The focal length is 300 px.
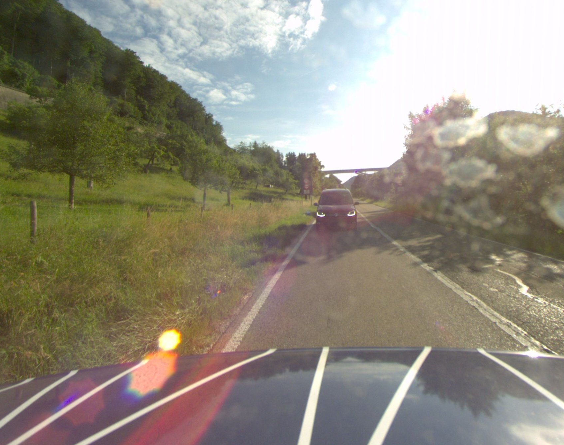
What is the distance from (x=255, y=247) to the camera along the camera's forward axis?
9552mm

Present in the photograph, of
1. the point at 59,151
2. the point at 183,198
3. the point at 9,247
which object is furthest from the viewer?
the point at 183,198

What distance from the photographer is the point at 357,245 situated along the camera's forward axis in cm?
947

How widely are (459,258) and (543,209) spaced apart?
1111 cm

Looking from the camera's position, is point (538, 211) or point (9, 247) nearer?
point (9, 247)

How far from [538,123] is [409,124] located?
789cm

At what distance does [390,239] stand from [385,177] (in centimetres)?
4089

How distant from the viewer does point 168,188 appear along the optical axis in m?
34.4

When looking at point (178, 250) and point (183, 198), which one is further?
point (183, 198)

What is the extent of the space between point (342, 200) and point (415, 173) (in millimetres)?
8316

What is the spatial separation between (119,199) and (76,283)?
1708 centimetres

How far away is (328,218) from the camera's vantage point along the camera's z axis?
1240 centimetres

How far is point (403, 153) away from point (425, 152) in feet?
7.04

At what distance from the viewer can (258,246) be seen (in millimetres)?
9730

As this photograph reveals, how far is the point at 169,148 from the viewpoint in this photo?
44762 mm

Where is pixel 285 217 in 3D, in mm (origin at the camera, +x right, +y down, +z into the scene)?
(328, -296, 16423)

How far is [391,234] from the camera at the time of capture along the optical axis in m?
11.6

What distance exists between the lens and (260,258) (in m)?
7.84

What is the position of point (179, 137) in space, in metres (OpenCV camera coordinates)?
(-16.51, -14.27, 52.23)

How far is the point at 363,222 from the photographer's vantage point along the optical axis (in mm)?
16648

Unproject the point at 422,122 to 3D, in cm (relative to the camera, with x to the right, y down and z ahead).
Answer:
(966, -684, 1894)

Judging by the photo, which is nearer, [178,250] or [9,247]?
[9,247]

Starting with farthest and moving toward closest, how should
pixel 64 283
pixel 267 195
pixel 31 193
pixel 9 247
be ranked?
pixel 267 195, pixel 31 193, pixel 9 247, pixel 64 283
